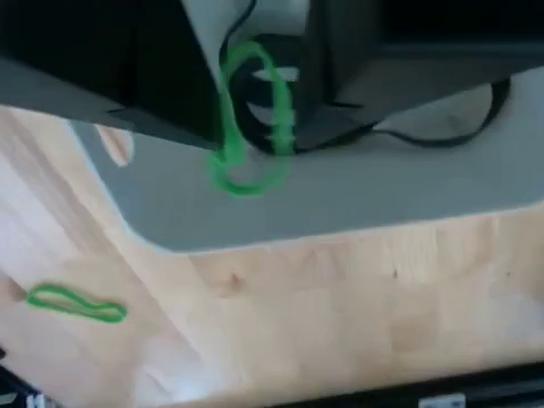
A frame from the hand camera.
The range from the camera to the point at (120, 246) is 0.279 m.
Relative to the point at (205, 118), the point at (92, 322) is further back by 0.244 m.
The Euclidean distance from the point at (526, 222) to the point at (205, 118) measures 0.274 m.
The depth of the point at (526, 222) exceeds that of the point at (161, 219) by 0.091 m.
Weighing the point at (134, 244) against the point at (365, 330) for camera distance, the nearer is the point at (134, 244).
